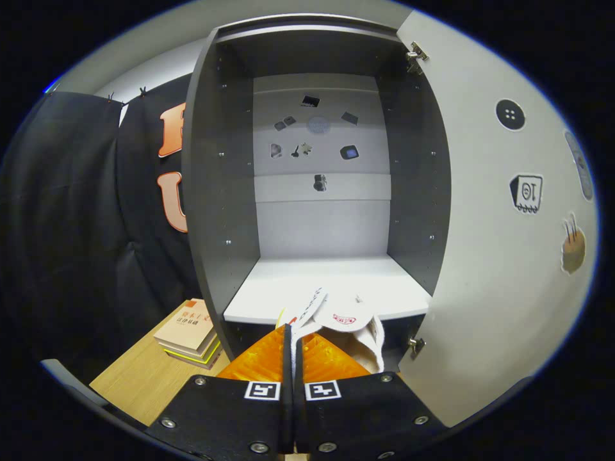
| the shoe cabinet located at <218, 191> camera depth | 29.8 cm |
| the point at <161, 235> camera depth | 79.1 cm |
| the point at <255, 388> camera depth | 5.8 cm |
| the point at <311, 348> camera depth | 10.3 cm |
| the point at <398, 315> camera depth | 27.6 cm |
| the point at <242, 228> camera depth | 40.8 cm |
